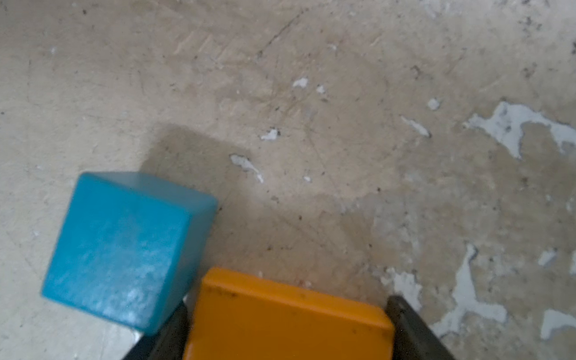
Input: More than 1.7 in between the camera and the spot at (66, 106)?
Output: Yes.
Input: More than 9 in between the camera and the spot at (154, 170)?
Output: No.
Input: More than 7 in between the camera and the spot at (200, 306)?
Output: No.
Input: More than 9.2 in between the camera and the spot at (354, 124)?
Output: No.
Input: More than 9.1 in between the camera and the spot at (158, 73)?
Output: No.
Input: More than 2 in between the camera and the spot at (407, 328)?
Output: Yes.
